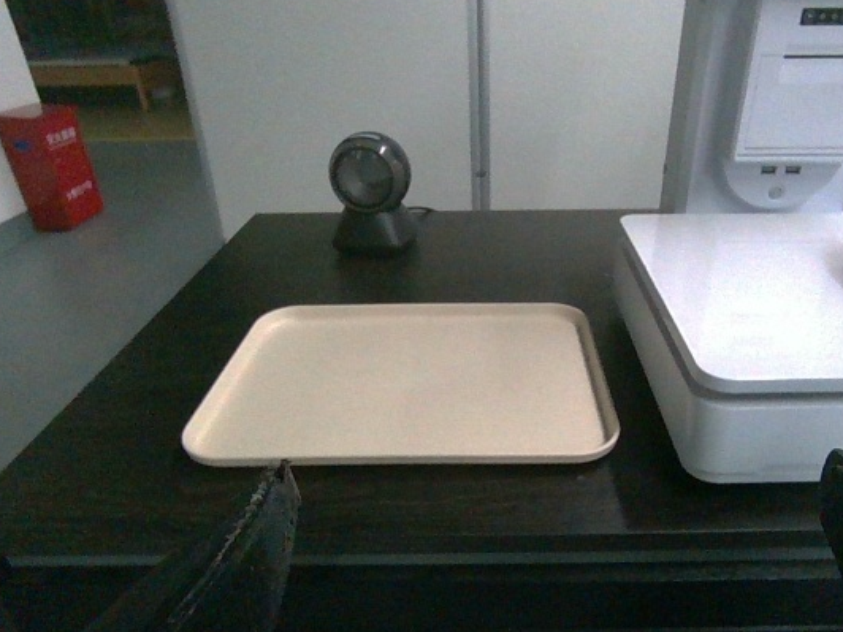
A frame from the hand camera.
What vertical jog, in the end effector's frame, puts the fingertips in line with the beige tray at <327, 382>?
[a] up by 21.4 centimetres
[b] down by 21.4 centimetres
[b] down by 21.4 centimetres
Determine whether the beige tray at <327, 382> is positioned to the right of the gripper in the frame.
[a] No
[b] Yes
[a] No
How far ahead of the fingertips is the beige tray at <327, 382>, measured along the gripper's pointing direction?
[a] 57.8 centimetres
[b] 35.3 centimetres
[b] 35.3 centimetres
